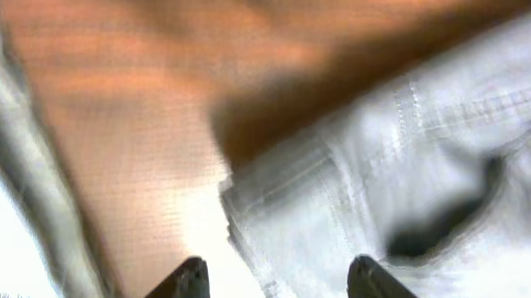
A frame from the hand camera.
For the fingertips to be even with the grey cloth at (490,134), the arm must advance 110 mm.
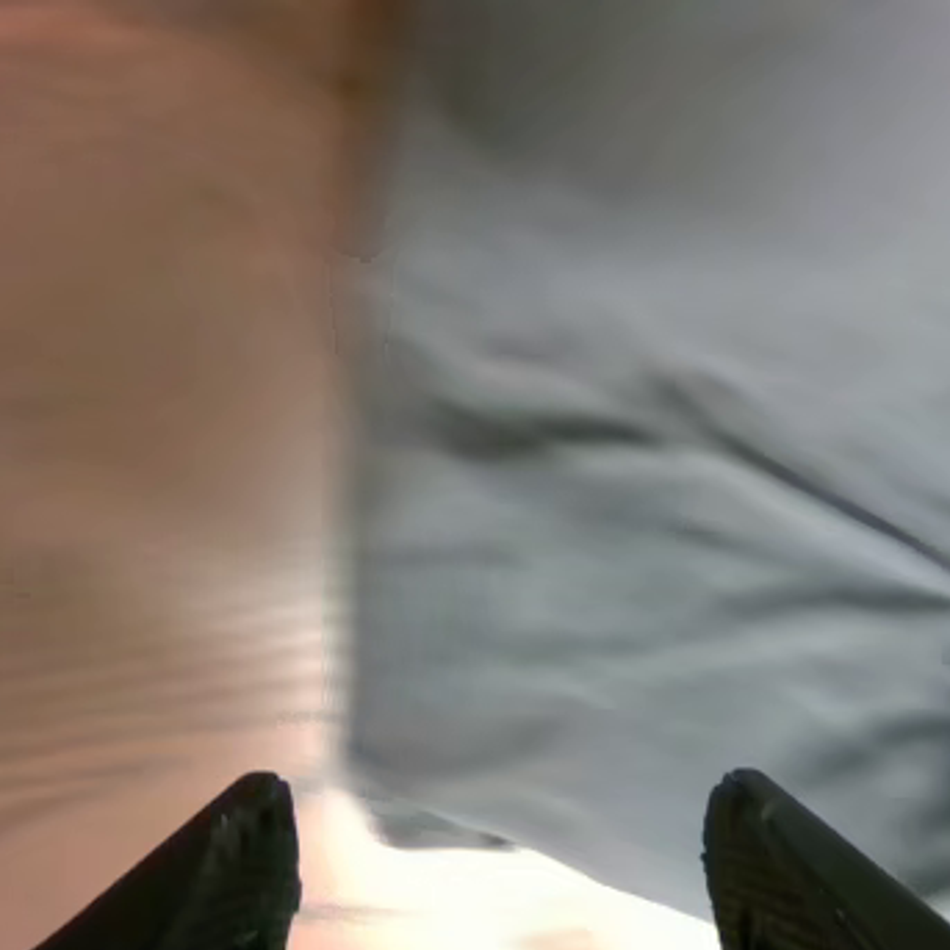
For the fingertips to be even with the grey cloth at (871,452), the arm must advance 150 mm.
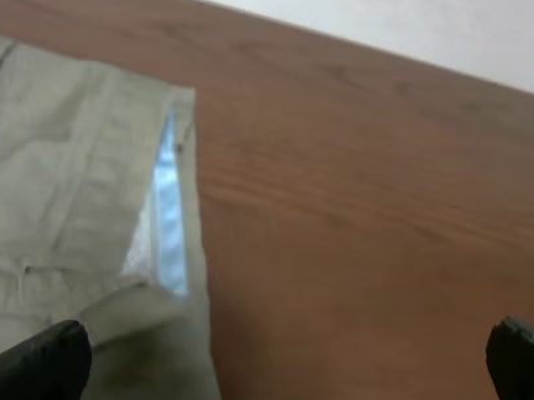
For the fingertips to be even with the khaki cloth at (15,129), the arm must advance 176 mm.
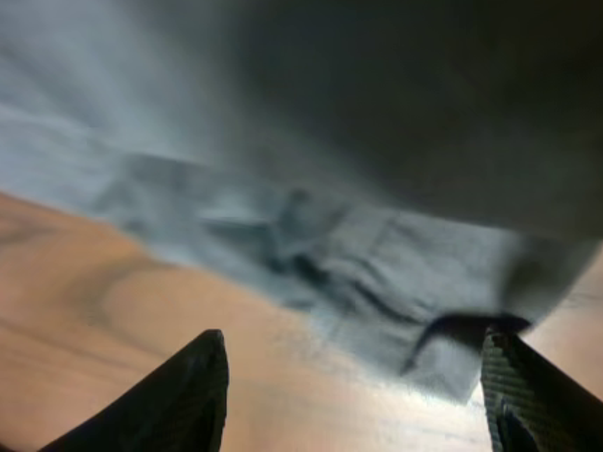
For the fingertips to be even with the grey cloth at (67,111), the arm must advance 59 mm.
